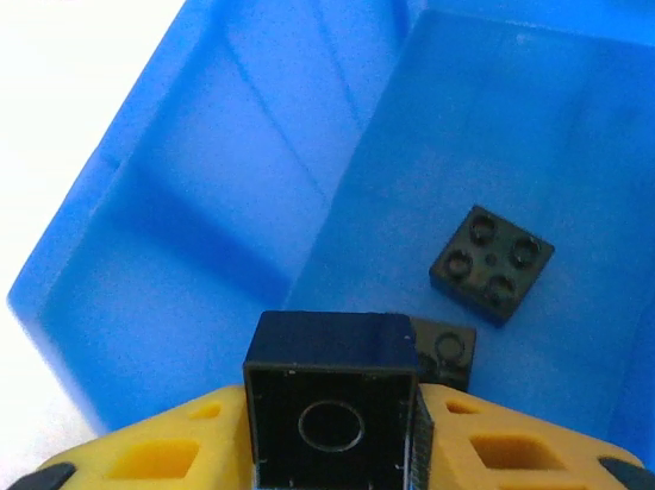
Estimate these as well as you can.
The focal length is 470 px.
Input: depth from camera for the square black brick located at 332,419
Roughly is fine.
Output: Roughly 3 inches.
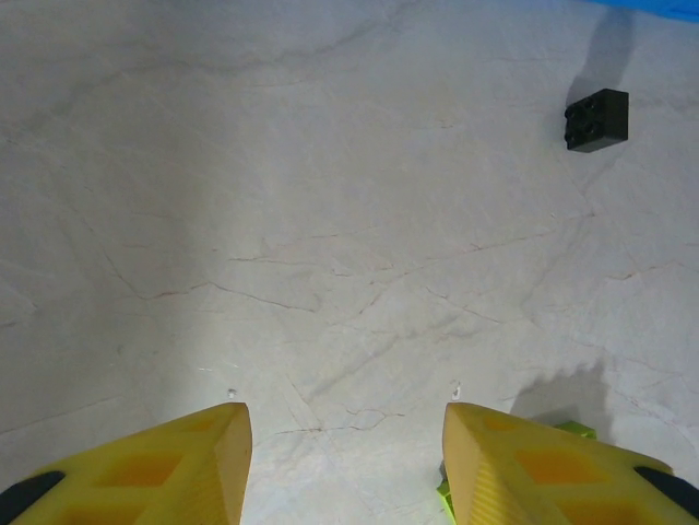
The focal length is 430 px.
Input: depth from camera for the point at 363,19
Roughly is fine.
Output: Roughly 10 inches.
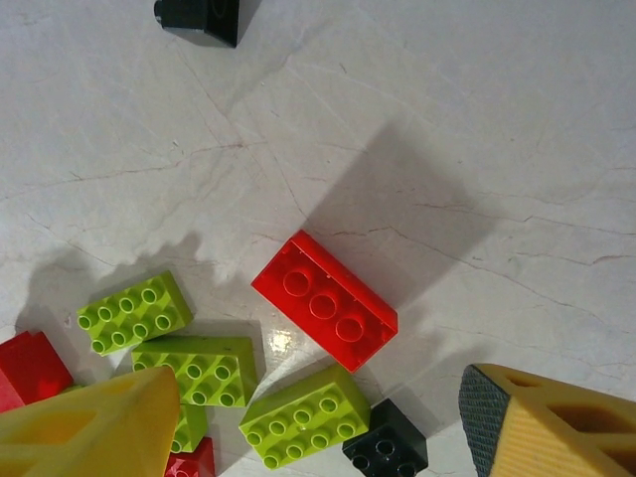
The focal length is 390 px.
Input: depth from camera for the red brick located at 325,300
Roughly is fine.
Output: Roughly 7 inches.
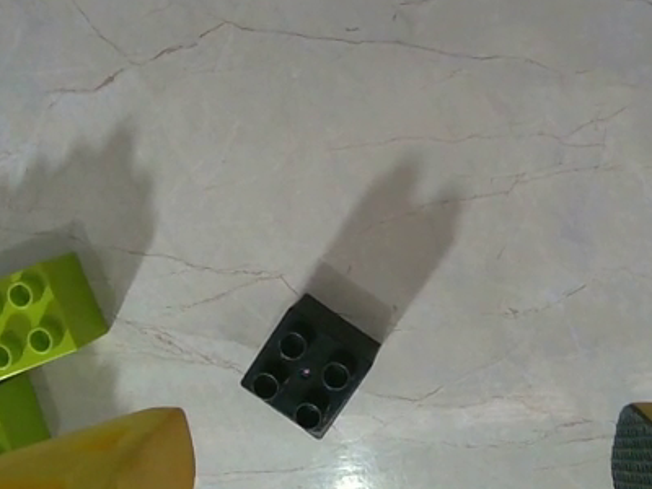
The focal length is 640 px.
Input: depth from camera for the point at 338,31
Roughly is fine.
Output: Roughly 8 inches.
